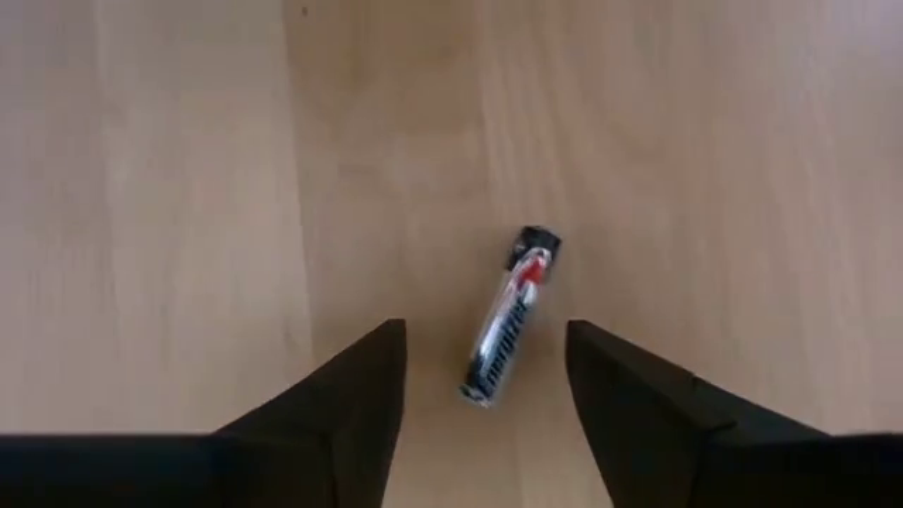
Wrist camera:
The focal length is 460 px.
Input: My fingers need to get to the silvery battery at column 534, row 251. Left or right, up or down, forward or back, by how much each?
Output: 9 mm right; 18 mm up; 10 mm forward
